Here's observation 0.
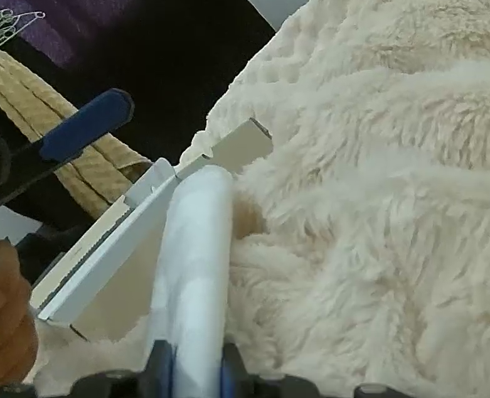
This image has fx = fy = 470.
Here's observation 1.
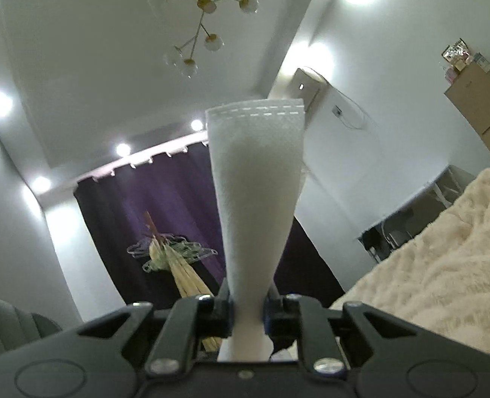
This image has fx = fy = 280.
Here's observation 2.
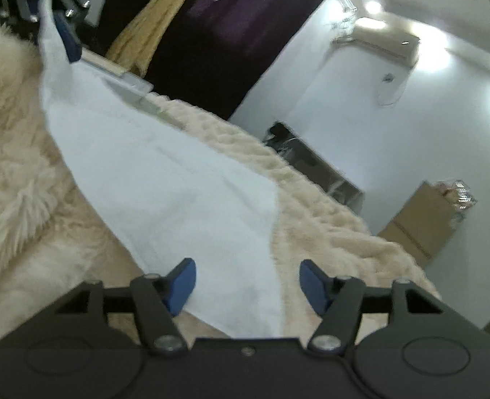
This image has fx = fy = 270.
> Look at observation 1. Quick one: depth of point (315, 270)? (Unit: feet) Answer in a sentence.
Point (315, 270) lies at roughly 8.5 feet from the camera.
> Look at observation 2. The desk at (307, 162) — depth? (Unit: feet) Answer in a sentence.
As far as I can tell, the desk at (307, 162) is 7.6 feet from the camera.
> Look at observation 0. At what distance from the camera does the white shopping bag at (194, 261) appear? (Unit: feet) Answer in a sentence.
Looking through the camera, the white shopping bag at (194, 261) is about 0.5 feet away.
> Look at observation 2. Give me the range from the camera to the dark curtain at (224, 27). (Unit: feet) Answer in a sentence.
From where the picture was taken, the dark curtain at (224, 27) is about 7.1 feet away.
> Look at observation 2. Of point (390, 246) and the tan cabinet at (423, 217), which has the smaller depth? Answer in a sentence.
Of point (390, 246) and the tan cabinet at (423, 217), nearest the camera position is point (390, 246).
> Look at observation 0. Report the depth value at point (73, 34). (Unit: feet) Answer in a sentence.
The distance from the camera to point (73, 34) is 7.0 feet.
